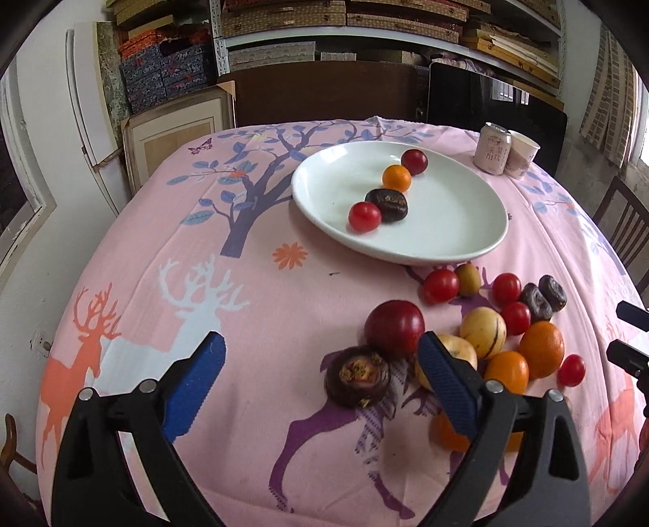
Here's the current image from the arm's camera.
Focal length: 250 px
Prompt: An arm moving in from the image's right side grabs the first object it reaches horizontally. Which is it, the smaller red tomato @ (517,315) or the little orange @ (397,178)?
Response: the smaller red tomato

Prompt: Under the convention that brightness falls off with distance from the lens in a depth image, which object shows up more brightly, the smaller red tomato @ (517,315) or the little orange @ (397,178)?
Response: the smaller red tomato

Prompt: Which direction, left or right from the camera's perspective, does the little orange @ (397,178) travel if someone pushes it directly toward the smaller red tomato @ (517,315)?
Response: right

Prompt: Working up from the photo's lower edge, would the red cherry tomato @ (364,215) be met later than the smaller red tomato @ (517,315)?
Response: yes

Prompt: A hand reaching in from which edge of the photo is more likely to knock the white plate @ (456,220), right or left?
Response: right

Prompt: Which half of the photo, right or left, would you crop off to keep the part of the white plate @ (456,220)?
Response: left

